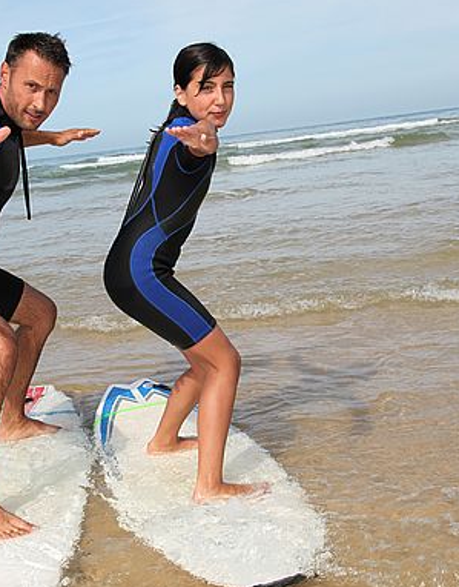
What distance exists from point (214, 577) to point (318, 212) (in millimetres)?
10213

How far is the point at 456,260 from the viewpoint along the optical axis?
8.63 metres

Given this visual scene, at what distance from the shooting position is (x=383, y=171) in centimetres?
1950

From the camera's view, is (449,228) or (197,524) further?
(449,228)

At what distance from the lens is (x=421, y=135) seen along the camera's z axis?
3248cm

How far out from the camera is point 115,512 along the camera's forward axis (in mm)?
3812

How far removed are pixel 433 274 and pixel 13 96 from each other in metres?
5.31

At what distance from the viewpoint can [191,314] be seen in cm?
378

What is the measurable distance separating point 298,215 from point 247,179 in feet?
32.0

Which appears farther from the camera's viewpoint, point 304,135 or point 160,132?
point 304,135

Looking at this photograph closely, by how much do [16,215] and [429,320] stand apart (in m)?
13.3

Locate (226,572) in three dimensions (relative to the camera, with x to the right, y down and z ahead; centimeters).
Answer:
(-1, 107, 311)

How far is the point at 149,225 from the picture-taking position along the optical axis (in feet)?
12.6

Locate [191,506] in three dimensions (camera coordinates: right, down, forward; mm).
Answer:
(-176, 975, 3729)

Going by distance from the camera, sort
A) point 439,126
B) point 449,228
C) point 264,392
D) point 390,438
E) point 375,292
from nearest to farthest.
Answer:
point 390,438 → point 264,392 → point 375,292 → point 449,228 → point 439,126

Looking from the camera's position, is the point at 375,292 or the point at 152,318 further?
the point at 375,292

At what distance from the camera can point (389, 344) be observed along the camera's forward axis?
6206 millimetres

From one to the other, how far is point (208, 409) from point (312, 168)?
20474mm

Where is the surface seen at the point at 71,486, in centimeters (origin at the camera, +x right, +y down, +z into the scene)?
(-78, 96, 405)

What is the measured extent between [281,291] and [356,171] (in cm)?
1296

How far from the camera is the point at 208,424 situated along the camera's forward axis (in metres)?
3.77

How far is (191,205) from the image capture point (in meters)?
3.89

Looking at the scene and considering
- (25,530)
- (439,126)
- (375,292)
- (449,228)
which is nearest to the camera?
(25,530)
